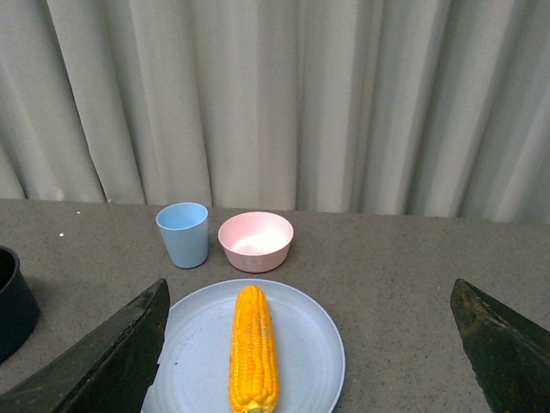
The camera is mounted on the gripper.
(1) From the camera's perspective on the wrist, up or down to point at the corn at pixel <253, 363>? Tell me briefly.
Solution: Down, as the camera sees it.
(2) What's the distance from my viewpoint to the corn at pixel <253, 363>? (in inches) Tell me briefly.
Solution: Depth: 13.3 in.
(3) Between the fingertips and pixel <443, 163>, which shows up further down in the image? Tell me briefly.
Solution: The fingertips are further down in the image.
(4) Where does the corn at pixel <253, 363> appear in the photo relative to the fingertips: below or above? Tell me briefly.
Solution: In the photo, the corn at pixel <253, 363> is below the fingertips.
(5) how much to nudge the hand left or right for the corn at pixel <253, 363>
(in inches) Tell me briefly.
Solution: My estimate is 1.2 in to the left.
